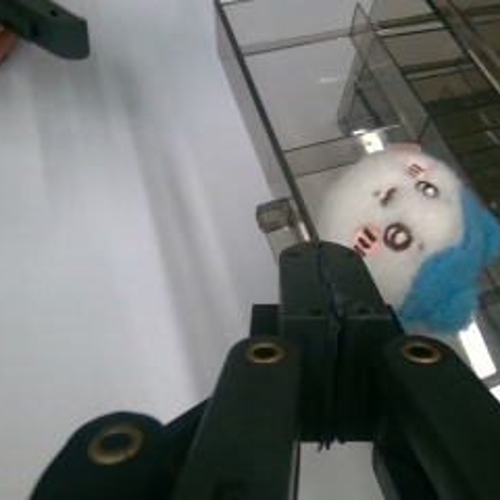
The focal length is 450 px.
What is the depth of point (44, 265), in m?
0.223
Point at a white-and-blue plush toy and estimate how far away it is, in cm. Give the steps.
Location: (401, 211)
Edge pixels: (351, 167), (476, 299)
Size in the image = sqrt((476 - 351)^2 + (299 - 167)^2) = 182 px
Real size: about 5.7 cm
Distance = focal length * real size / size in the image = 450 * 5.7 / 182 = 14.1 cm
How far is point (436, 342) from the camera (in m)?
0.074
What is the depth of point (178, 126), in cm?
27.5
